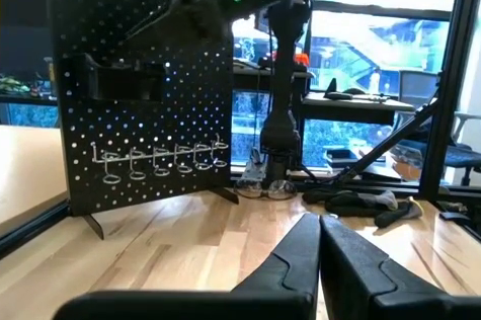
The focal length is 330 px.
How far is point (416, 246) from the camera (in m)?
0.544
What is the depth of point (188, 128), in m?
0.593
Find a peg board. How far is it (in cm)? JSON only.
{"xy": [112, 127], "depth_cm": 51.0}
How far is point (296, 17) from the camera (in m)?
0.657
